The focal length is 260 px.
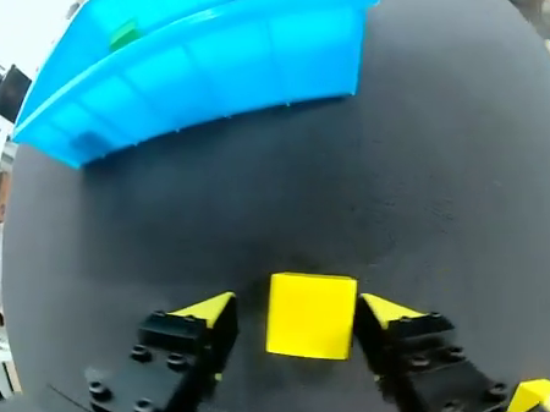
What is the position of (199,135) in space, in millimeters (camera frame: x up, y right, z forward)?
(43, -46, 147)

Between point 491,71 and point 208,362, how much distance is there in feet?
0.808

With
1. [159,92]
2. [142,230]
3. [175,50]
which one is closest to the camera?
[175,50]

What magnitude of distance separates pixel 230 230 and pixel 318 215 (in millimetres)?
45

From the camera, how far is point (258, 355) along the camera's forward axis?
0.111 m

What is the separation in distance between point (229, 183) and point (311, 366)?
0.101 m

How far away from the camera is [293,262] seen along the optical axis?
11.9 cm

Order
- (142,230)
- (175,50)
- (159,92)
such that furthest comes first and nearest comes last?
(142,230) → (159,92) → (175,50)

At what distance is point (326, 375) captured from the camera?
0.334 ft

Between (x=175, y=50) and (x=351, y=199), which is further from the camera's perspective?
(x=351, y=199)

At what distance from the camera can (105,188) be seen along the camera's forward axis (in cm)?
15.5

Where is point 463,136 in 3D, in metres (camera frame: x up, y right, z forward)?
(0.041, 0.109, 0.116)

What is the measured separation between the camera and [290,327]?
0.082 meters

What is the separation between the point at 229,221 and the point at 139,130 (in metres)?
0.081

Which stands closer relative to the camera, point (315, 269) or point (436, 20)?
point (315, 269)

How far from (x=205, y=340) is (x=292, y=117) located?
0.386ft

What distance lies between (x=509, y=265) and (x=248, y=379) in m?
0.151

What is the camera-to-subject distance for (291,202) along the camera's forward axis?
0.415 feet

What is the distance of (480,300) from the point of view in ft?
0.307

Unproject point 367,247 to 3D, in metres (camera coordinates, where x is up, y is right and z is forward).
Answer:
(-0.020, 0.043, 0.114)

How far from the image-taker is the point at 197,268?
12.8cm

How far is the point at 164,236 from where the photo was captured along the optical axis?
136mm
